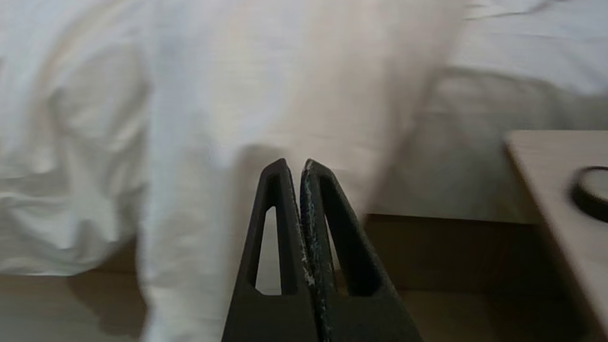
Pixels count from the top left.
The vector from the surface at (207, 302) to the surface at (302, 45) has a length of 24.6 centimeters.
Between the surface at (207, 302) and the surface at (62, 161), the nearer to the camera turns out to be the surface at (207, 302).
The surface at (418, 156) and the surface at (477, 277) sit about 44.2 centimeters from each other.
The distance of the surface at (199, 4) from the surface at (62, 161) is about 23.6 centimeters.
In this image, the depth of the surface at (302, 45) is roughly 37.5 centimeters.
